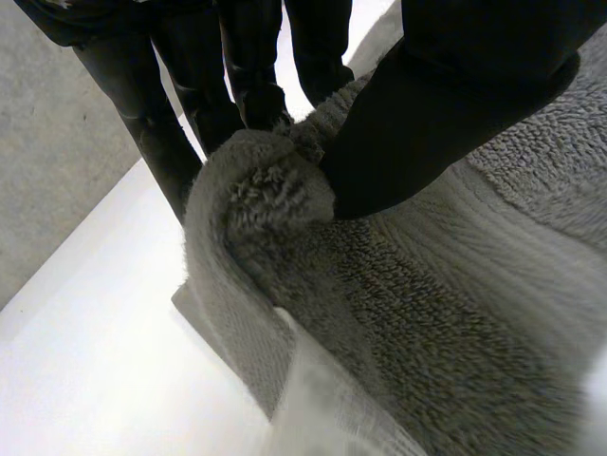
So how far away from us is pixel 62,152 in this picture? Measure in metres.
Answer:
0.571 m
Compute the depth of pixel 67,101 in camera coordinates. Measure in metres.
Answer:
0.557 m
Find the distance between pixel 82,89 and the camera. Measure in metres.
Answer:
0.563 m
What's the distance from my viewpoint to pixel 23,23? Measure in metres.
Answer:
0.506 m
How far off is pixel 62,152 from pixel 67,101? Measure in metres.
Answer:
0.078 m
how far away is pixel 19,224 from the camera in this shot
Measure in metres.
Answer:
0.567 m
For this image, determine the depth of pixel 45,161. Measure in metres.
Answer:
0.563 m
